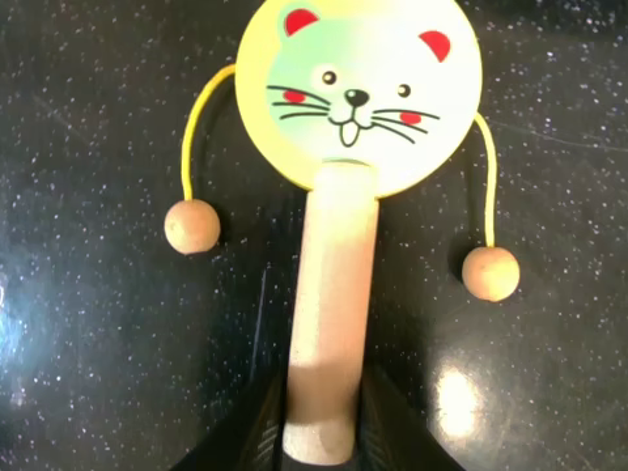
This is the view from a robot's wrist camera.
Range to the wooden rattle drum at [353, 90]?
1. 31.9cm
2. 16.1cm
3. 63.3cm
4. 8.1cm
4
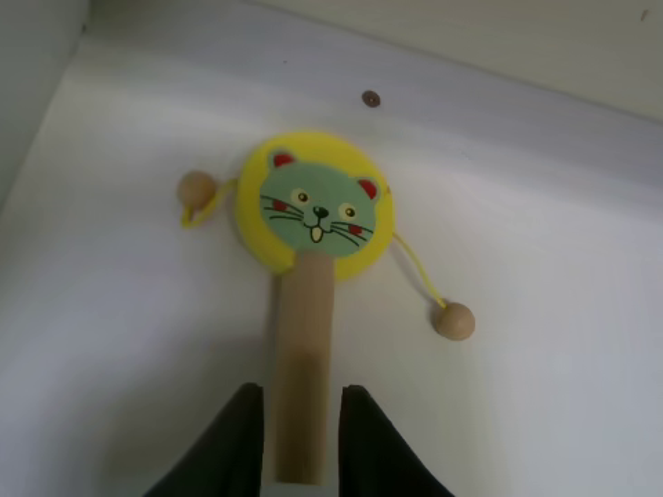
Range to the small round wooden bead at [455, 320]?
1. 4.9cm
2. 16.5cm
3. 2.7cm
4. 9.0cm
2
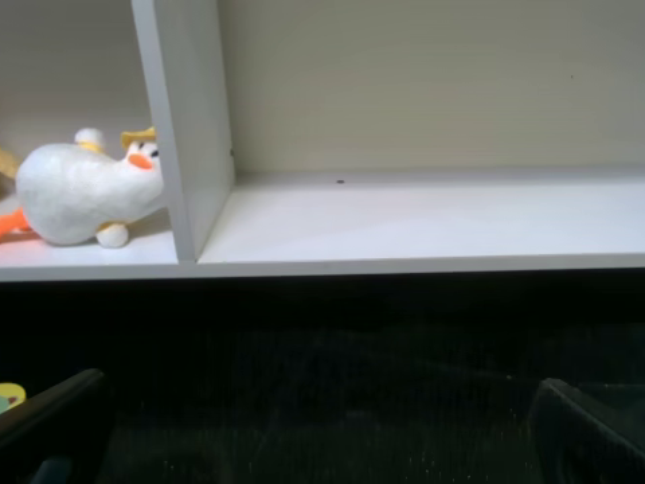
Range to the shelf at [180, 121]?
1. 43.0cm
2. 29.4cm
2
